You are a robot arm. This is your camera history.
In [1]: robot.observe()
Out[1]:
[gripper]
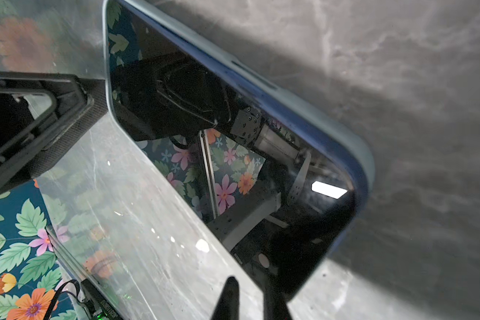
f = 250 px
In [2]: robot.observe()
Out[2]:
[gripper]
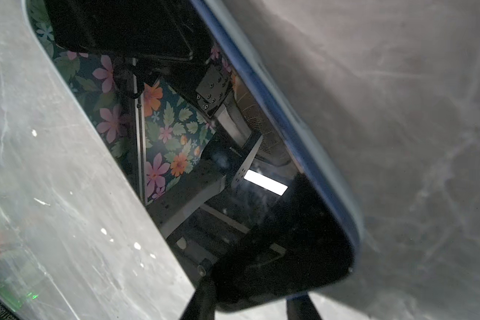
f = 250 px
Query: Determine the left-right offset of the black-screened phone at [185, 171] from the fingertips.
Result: 0.025 meters left.
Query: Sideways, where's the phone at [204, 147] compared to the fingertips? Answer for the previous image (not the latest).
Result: 0.019 meters left.
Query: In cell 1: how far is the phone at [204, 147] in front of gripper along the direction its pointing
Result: Roughly 0.043 meters.
